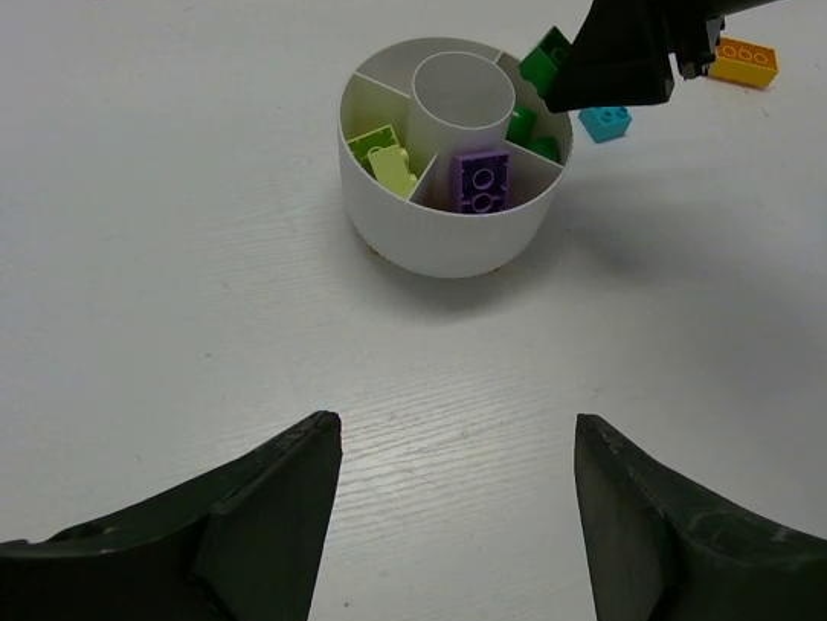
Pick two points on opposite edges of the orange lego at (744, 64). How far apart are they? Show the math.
True size ≈ 3.8 cm
Edge pixels: (741, 83), (749, 42)
Size in pixels = √((749 − 741)² + (83 − 42)²) = 42 px
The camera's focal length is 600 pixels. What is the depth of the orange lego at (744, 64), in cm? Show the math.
Distance from the camera = focal length × true size ÷ size in pixels = 600 × 3.8 ÷ 42 = 54.3 cm
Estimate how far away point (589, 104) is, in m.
0.35
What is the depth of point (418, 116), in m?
0.35
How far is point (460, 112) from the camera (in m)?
0.39
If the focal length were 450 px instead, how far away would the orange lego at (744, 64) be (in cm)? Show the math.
Distance from the camera = focal length × true size ÷ size in pixels = 450 × 3.8 ÷ 42 = 40.7 cm
